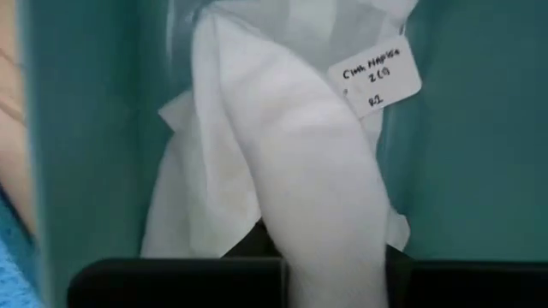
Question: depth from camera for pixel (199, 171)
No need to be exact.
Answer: Approximately 15 cm.

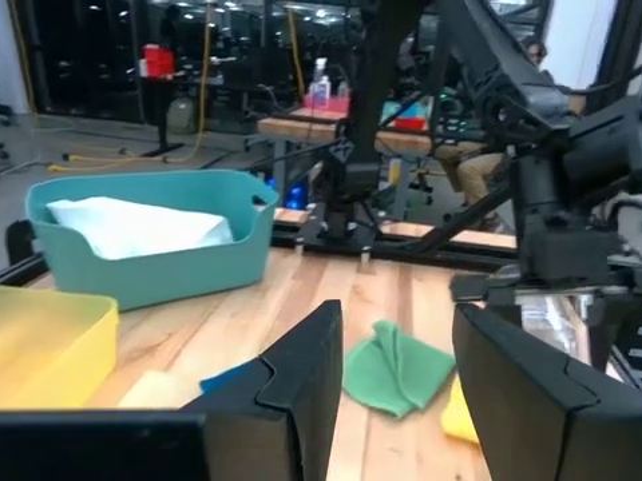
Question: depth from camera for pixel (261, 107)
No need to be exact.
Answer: Approximately 455 cm.

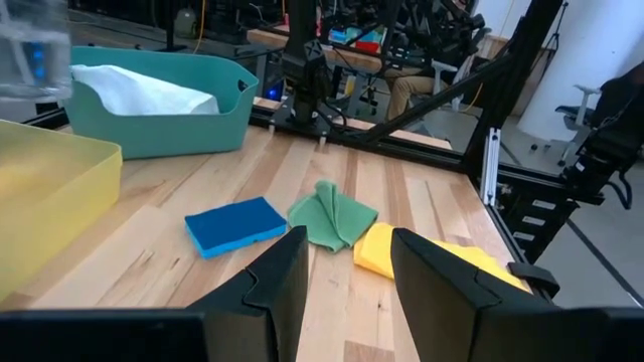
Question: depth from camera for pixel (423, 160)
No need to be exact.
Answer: Approximately 72 cm.

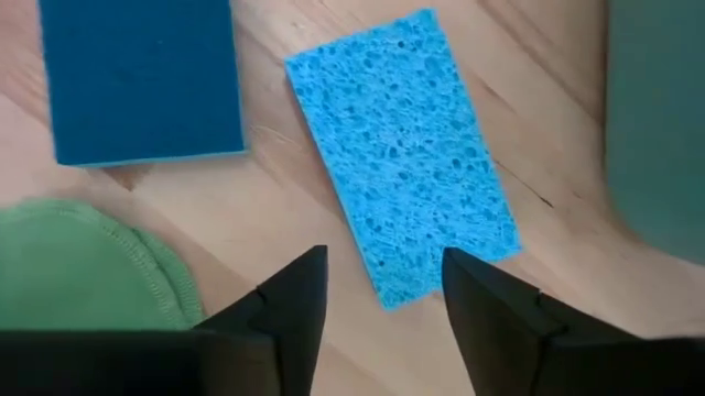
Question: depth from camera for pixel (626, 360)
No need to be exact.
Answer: Approximately 4 cm.

